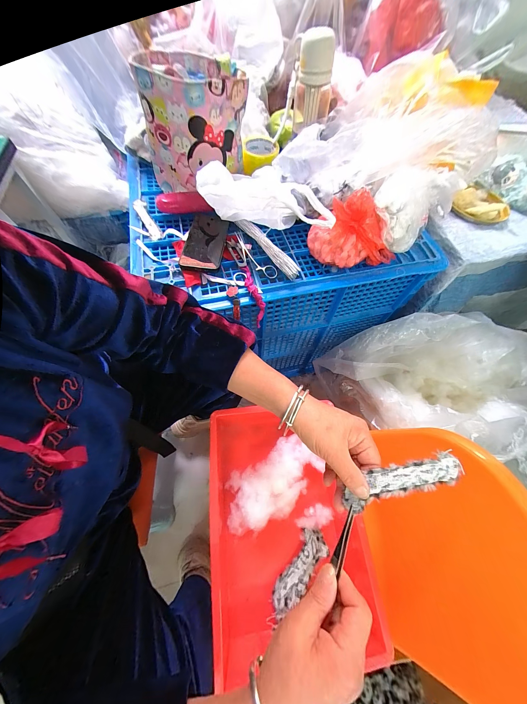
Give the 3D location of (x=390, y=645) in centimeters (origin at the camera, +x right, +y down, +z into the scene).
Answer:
(17.5, 40.6, 32.2)

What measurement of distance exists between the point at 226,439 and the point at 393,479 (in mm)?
348

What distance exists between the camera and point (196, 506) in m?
0.73

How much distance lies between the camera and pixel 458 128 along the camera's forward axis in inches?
14.09

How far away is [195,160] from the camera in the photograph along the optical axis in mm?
498

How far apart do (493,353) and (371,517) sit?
0.49 m

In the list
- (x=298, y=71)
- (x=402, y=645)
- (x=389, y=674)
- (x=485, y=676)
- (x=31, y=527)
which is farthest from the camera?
(x=389, y=674)

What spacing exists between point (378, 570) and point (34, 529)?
0.48 m

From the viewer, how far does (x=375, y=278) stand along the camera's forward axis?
47.7 centimetres

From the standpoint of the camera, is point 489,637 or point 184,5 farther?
point 184,5

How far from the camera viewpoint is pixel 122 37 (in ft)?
1.46

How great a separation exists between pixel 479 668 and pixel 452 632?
0.03 meters

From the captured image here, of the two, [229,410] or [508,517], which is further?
[229,410]

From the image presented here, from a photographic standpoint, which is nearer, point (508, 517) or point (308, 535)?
point (508, 517)

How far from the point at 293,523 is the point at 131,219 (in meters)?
0.71

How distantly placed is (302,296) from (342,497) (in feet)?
1.17

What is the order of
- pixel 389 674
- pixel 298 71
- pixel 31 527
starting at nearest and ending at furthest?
pixel 31 527
pixel 298 71
pixel 389 674

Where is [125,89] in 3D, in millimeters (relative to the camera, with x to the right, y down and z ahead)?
(-320, -604, 536)

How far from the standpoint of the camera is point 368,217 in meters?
0.44

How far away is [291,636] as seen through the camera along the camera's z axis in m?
0.21

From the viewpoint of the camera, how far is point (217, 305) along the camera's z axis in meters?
0.43

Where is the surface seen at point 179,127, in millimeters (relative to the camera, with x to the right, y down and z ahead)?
(-162, -431, 446)

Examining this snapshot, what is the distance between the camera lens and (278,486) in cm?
41.5
